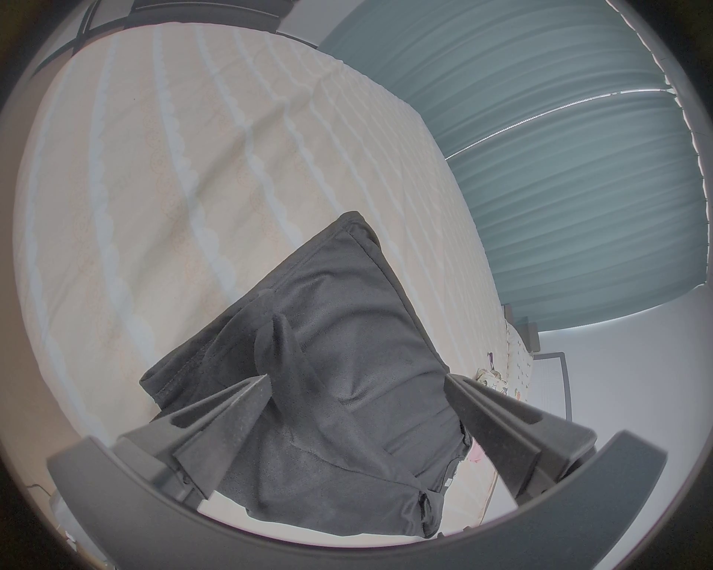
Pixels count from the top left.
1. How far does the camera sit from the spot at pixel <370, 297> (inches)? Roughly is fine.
Approximately 9 in.
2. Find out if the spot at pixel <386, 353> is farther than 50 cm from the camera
No.
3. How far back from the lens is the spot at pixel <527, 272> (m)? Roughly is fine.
Roughly 1.23 m from the viewpoint.
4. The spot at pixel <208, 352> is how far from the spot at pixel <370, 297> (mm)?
They're about 167 mm apart.
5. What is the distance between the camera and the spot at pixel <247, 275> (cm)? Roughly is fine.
It's 15 cm away.
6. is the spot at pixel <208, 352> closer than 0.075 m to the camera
No.
